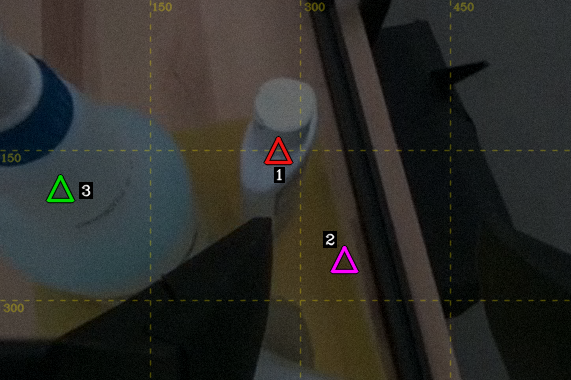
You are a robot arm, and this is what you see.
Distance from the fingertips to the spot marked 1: 5.3 inches.
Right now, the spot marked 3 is 4.6 inches from the gripper tips.
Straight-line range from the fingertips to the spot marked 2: 11.2 inches.
